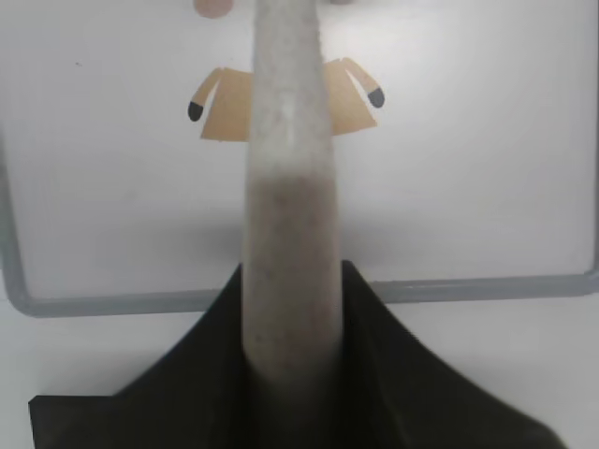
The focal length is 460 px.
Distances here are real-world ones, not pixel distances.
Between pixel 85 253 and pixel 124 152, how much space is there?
0.139 ft

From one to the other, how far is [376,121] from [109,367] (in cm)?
14.3

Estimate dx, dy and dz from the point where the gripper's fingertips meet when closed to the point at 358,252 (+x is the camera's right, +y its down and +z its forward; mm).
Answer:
(22, -10, 41)

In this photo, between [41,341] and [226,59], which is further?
[41,341]

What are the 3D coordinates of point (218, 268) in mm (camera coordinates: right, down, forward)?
(-31, 23, 169)

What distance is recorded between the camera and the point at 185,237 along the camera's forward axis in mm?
169

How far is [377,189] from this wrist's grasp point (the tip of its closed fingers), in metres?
0.06

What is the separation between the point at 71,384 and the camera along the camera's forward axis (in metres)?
0.19

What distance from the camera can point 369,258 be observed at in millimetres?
162

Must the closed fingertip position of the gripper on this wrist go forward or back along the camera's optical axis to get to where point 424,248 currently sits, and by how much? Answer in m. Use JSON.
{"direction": "forward", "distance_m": 0.038}

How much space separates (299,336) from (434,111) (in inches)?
3.90

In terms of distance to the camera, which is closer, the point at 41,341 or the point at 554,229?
the point at 554,229

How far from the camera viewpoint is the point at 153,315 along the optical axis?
18.2 cm

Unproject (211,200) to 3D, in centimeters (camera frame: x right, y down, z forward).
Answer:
(-3.2, -0.2, 16.5)

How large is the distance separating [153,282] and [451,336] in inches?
4.41

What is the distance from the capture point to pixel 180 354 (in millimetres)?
79

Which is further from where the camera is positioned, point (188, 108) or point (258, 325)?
point (188, 108)

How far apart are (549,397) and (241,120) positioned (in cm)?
14.9

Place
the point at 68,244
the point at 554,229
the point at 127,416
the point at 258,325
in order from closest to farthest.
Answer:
1. the point at 127,416
2. the point at 258,325
3. the point at 554,229
4. the point at 68,244

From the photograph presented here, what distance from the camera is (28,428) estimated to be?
7.71 inches

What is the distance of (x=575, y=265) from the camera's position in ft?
0.51

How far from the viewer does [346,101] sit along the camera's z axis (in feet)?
0.51

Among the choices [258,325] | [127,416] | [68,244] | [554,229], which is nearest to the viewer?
[127,416]

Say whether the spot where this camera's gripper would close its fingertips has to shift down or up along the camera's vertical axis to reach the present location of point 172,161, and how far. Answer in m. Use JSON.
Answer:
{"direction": "up", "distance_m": 0.042}

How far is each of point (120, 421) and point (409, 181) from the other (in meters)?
0.12

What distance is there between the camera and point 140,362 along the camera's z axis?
185mm

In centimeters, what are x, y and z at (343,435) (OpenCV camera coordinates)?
(0.8, 4.4, 8.9)
